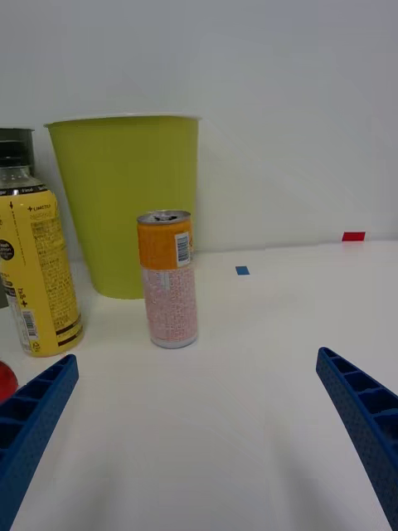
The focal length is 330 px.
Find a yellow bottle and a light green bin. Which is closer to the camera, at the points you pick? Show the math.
Yellow bottle: pixel (34, 275), depth ≈ 29.7 cm
Light green bin: pixel (127, 198), depth ≈ 38.8 cm
Comparison: 29.7 < 38.8
Answer: yellow bottle
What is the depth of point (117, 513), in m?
0.186
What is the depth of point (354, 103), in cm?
54.0
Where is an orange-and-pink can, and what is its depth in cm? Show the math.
Pixel: (167, 277)
Edges: (142, 281), (194, 278)
Span in pixels = √((194 - 142)² + (281 - 278)²) = 52 px
Physical span ≈ 4.9 cm
Distance from the camera = focal length × physical span / span in pixels = 330 × 4.9 / 52 = 31.1 cm
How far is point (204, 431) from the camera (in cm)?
23.7
